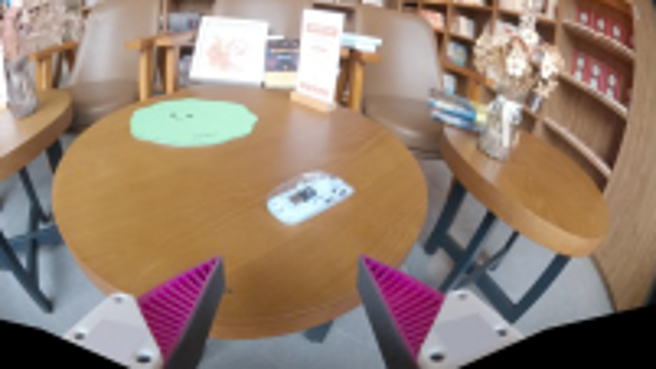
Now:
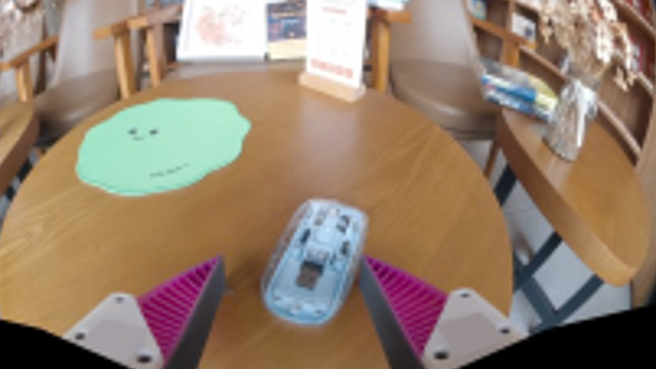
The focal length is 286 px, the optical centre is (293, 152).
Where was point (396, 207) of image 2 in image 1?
[347, 163]
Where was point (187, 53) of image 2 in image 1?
[198, 74]
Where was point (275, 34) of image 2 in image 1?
[272, 66]
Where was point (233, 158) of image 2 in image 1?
[246, 133]
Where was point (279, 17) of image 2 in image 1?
[275, 52]
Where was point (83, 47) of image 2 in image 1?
[102, 55]
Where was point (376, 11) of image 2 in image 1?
[354, 52]
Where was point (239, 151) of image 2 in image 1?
[250, 131]
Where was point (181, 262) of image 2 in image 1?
[216, 176]
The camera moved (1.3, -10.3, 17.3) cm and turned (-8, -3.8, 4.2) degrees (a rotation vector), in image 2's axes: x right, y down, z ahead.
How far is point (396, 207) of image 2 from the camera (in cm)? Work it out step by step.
Match in image 1: (347, 163)
Lens distortion: small
Without the rotation = (347, 163) rotated by (8, 3.8, -4.2) degrees = (366, 118)
Parallax in y = 118 - 207 = -89 px
Pixels from centre = 118 - 152 = -34 px
Depth = (focal length · move down - pixels from centre · move ahead) / parallax = (286 · (-10.3) - (-34) · 17.3) / (-89) = (-2945.8 - (-588.2)) / (-89) = -2357.6 / (-89) = 26.5 cm
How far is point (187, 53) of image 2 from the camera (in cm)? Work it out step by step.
Match in image 1: (198, 74)
Lens distortion: too large to triangulate
Depth by eye ≈ 87.8 cm
